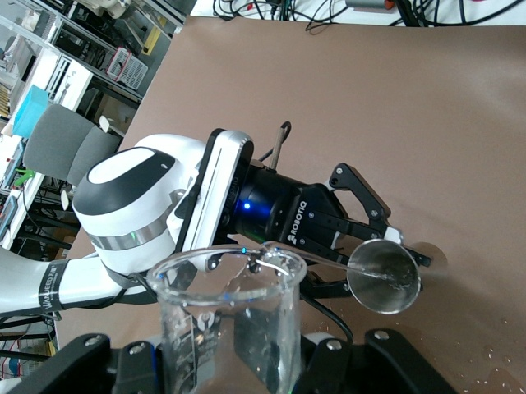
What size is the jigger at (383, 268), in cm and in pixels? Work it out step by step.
Real size ≈ 5.7 cm
Endpoints: (383, 239), (383, 313)
Size in pixels = 313 − 239 = 74 px
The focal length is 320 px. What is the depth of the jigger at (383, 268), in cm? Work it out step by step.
Distance from the camera = focal length × real size / size in pixels = 320 × 5.7 / 74 = 24.6 cm
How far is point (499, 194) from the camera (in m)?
0.375
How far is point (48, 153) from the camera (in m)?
1.886
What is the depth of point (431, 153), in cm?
44.0
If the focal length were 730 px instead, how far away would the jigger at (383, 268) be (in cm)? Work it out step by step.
Distance from the camera = focal length × real size / size in pixels = 730 × 5.7 / 74 = 56.2 cm
